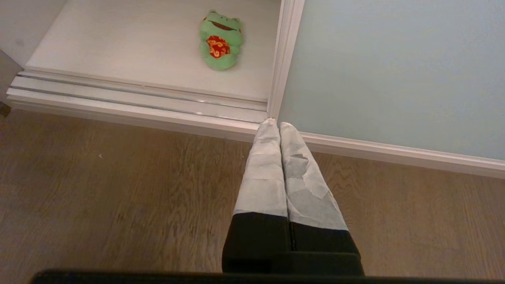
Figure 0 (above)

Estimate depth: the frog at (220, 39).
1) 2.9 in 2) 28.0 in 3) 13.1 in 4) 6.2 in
2
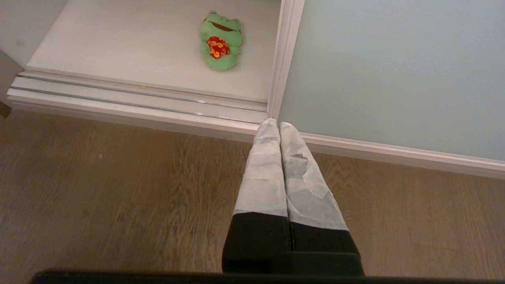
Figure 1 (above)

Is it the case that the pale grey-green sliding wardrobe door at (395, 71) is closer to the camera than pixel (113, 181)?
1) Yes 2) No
1
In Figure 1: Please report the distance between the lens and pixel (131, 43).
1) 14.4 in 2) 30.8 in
2
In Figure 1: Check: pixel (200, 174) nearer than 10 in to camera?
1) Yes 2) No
2
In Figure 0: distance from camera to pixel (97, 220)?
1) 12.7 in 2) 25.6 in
2
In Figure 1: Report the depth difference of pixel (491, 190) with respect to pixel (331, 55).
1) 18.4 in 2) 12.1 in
2
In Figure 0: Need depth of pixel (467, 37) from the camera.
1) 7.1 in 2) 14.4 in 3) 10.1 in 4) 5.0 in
2
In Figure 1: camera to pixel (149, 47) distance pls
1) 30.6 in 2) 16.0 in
1
